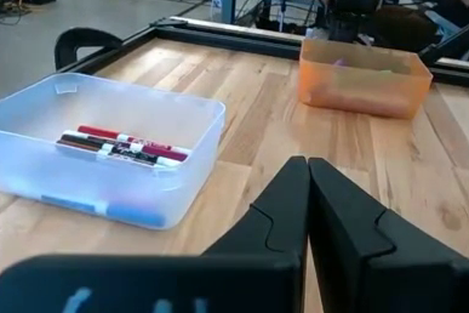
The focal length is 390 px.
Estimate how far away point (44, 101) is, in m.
0.387
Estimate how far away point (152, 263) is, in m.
0.034
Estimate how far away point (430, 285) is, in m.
0.042
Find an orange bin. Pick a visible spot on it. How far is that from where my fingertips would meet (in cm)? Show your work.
Where the fingertips would meet: at (313, 179), depth: about 11.0 cm
Orange bin: at (359, 78), depth: about 54.2 cm
Ahead = object depth - fingertip depth = 54.2 - 11.0 = 43.2 cm
Right of the fingertips: about 10.4 cm
Down from the fingertips: about -6.4 cm
Straight-line distance = sqrt(ahead^2 + right^2 + down^2) = sqrt(43.2^2 + 10.4^2 + (-6.4)^2) = 44.9 cm
